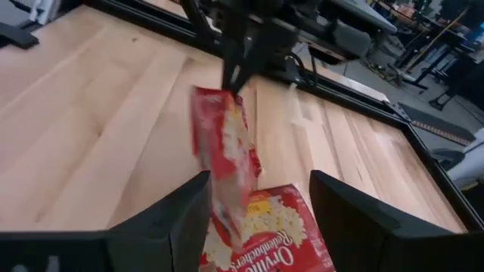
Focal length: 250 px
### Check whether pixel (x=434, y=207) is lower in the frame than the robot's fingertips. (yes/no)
yes

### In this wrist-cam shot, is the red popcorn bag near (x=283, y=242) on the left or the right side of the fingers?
right

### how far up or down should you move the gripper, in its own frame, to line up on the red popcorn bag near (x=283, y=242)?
down 12.3 centimetres

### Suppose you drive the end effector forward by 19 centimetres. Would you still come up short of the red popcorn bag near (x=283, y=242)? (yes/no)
no

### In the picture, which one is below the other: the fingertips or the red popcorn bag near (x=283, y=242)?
the red popcorn bag near (x=283, y=242)

